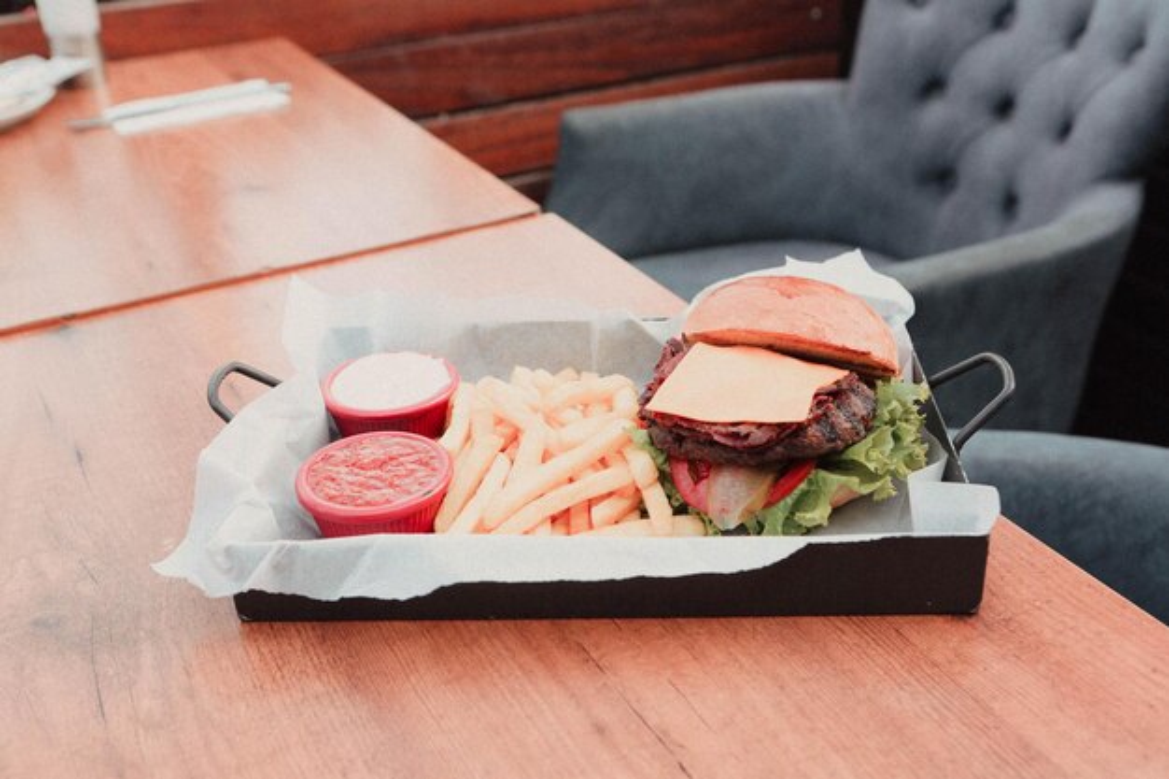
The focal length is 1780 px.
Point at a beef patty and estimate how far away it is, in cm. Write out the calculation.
Position in the image: (759, 438)
Edge pixels: (647, 424), (871, 424)
Size in the image = 871 − 647 = 224 px
Real size ≈ 10.0 cm
Distance = focal length × real size ÷ size in the image = 1780 × 10.0 ÷ 224 = 79.5 cm
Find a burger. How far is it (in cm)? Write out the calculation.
Position in the image: (781, 408)
Edge pixels: (635, 434), (923, 385)
Size in the image = √((923 − 635)² + (434 − 385)²) = 292 px
Real size ≈ 13.3 cm
Distance = focal length × real size ÷ size in the image = 1780 × 13.3 ÷ 292 = 81.1 cm
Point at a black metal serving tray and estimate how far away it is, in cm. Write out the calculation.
Position in the image: (706, 594)
Edge pixels: (236, 600), (986, 550)
Size in the image = √((986 − 236)² + (600 − 550)²) = 752 px
Real size ≈ 32.5 cm
Distance = focal length × real size ÷ size in the image = 1780 × 32.5 ÷ 752 = 76.9 cm
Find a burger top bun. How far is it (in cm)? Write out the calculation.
Position in the image: (796, 322)
Edge pixels: (695, 305), (895, 342)
Size in the image = √((895 − 695)² + (342 − 305)²) = 203 px
Real size ≈ 9.6 cm
Distance = focal length × real size ÷ size in the image = 1780 × 9.6 ÷ 203 = 84.2 cm
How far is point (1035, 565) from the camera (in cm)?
80.6
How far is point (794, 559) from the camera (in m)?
0.756
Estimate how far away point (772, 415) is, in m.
0.789
